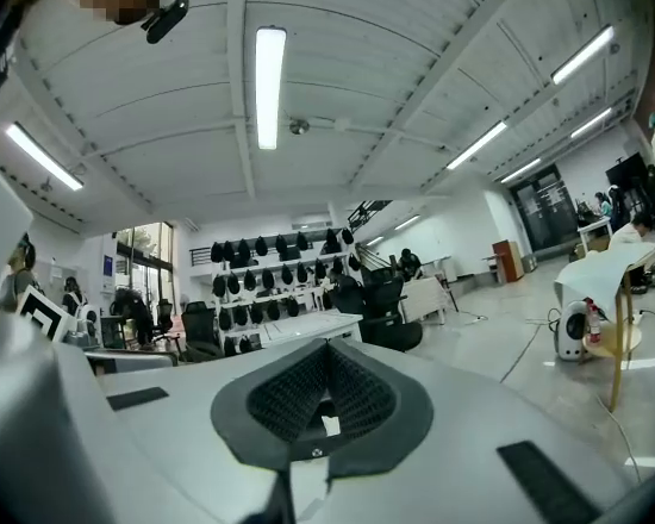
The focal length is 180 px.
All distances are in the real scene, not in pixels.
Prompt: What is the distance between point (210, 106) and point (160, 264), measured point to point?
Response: 6.98m

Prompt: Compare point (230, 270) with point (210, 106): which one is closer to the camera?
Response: point (210, 106)

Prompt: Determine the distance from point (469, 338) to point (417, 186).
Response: 3.68m

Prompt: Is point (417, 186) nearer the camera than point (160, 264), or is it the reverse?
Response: point (417, 186)

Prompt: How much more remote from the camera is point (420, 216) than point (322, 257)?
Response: 2.60m

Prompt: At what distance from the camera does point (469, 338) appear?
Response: 1.75m

